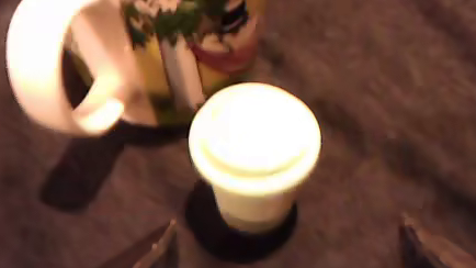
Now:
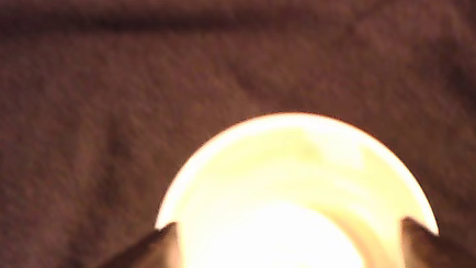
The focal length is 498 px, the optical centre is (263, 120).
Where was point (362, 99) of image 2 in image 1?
out of view
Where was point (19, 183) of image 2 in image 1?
out of view
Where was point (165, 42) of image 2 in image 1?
out of view
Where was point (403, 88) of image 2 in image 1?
out of view
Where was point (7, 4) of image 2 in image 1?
out of view
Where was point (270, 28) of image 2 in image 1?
out of view
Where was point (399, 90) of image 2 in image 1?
out of view
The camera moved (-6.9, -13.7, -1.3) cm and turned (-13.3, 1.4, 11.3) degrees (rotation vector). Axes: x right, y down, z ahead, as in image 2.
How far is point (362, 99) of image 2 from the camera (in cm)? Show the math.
Match in image 1: out of view, so can't triangulate
Depth ≈ 24.9 cm
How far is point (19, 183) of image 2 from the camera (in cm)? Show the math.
Match in image 1: out of view, so can't triangulate
Depth ≈ 24.5 cm
